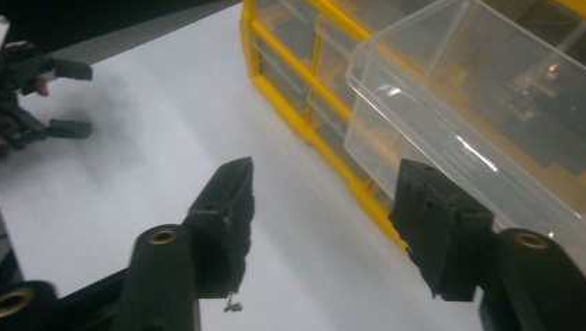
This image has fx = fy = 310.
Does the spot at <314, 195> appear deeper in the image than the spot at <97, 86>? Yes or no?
No

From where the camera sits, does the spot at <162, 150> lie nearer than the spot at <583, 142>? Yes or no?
No

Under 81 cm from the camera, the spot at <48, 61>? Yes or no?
Yes

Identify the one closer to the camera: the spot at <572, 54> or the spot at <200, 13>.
Should be the spot at <572, 54>.

